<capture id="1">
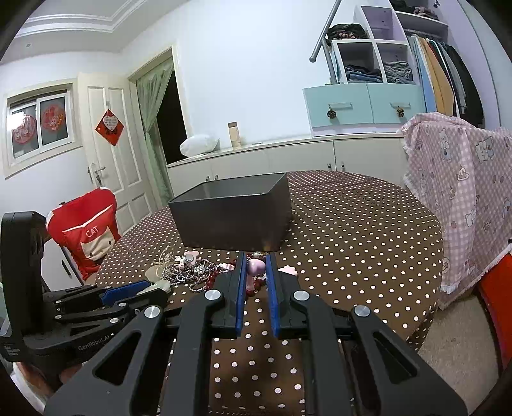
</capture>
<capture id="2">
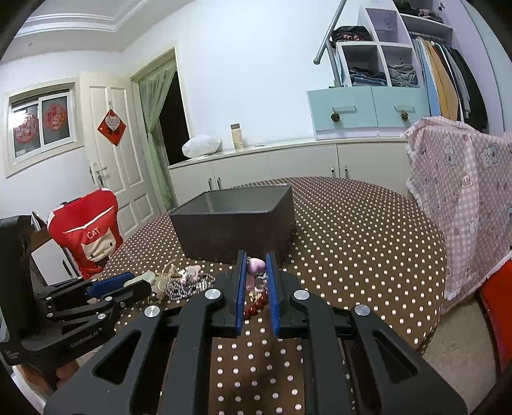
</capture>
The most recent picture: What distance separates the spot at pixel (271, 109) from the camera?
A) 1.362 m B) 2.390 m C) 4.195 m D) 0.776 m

A

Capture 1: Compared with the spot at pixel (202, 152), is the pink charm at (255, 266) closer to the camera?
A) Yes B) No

A

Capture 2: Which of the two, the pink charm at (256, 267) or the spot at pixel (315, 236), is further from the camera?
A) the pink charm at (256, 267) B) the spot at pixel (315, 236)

B

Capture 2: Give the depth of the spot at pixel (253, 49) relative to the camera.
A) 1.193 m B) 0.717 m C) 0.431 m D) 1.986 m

A

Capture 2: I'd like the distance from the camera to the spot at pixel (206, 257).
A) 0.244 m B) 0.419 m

A

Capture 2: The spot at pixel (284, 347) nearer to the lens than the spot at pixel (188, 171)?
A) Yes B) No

A

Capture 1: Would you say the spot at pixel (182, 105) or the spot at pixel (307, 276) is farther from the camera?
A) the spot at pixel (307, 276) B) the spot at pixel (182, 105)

B

